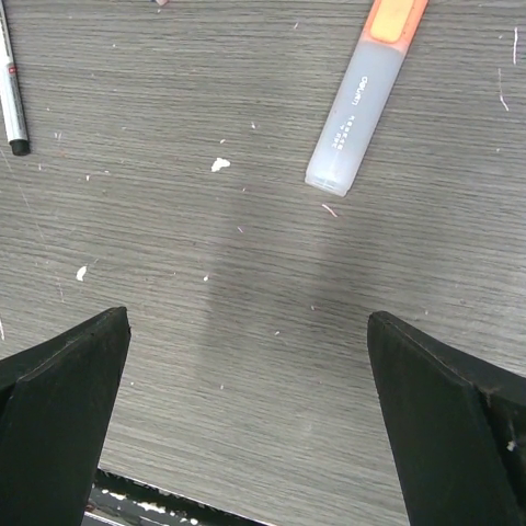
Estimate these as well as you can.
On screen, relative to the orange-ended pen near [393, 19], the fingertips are lower.
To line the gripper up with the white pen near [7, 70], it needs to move 5.8 inches left.
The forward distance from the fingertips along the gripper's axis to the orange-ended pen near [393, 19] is 5.2 inches.
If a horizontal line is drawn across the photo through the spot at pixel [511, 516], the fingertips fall above it.
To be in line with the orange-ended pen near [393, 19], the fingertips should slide 2.6 inches right.
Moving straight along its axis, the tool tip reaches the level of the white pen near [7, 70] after 6.9 inches.
